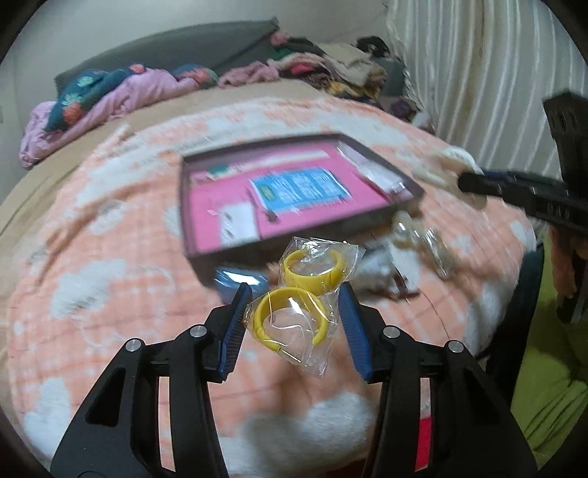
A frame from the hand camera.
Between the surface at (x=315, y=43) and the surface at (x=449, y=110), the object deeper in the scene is the surface at (x=315, y=43).
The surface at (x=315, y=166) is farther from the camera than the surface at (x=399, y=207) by 0.114m.
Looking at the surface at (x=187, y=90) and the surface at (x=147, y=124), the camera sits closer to the surface at (x=147, y=124).
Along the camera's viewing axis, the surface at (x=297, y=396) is 0.142m out.
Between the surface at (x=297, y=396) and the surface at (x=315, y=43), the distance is 2.361m.
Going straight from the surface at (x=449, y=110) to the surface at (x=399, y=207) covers 1.653m.
